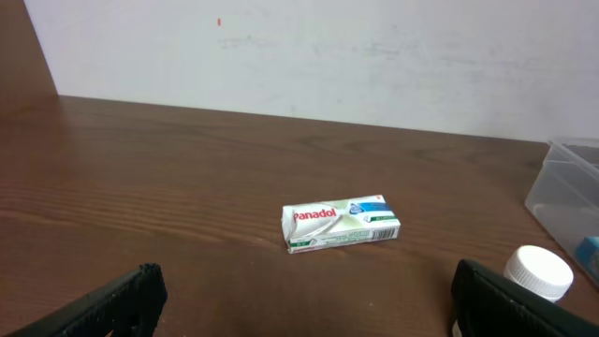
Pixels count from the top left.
By my estimate, the white Panadol box at (328, 224) is 12.5 inches from the camera.
The estimated width of the white Panadol box at (328, 224) is 1.9 inches.
Lengthwise, the white Panadol box at (328, 224) comes in at around 4.8 inches.
The depth at the bottle cap at (537, 270) is 6.9 inches.
